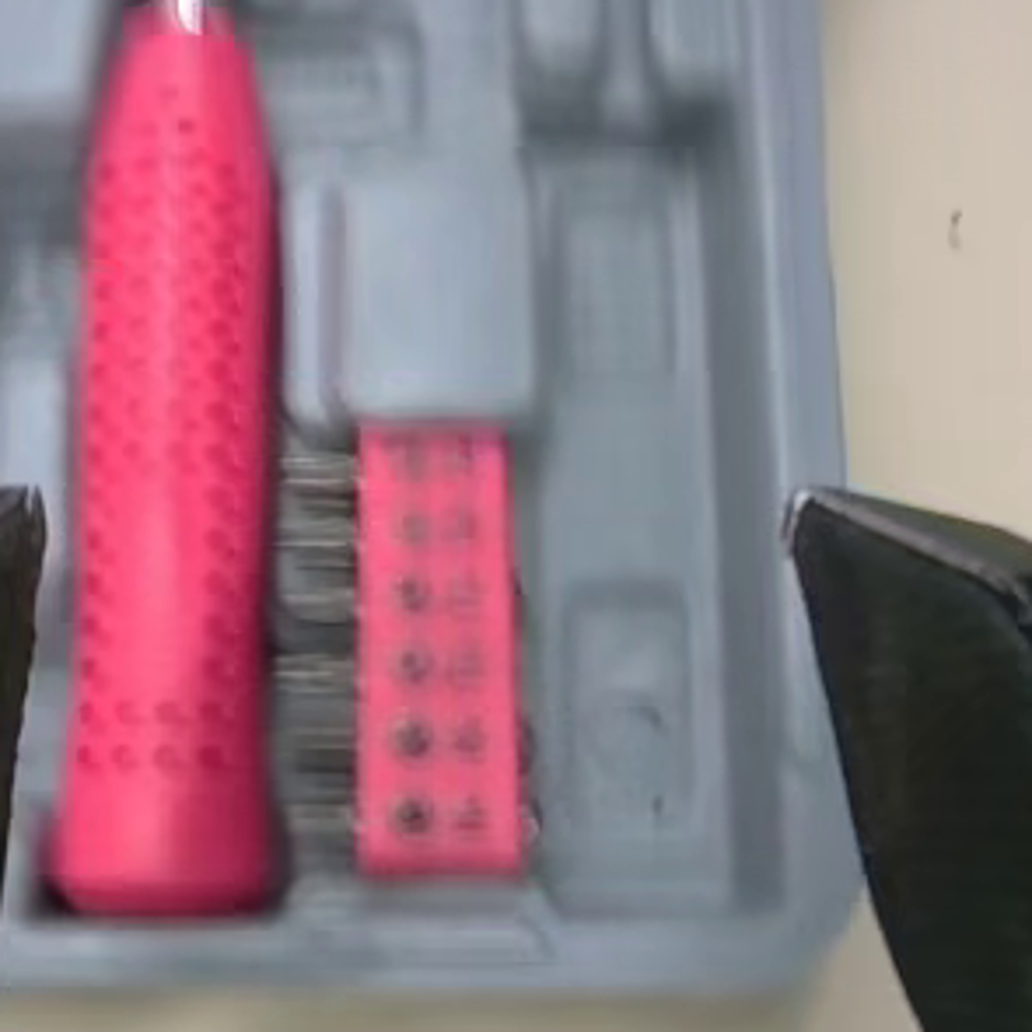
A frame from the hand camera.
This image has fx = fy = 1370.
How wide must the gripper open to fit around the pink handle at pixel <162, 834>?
2.0 centimeters

